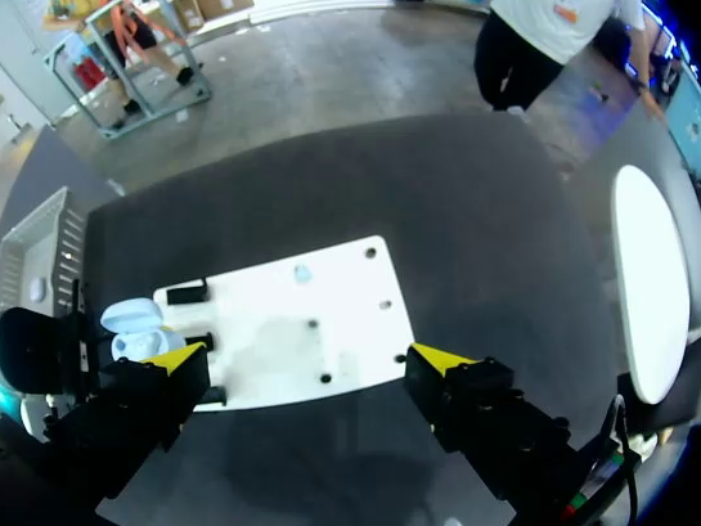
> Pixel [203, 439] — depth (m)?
about 0.24 m
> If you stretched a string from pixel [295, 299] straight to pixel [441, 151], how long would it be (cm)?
about 29 cm
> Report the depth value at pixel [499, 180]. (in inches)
about 14 in
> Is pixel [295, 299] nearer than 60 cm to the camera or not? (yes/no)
yes
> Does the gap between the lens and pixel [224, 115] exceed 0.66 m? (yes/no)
yes
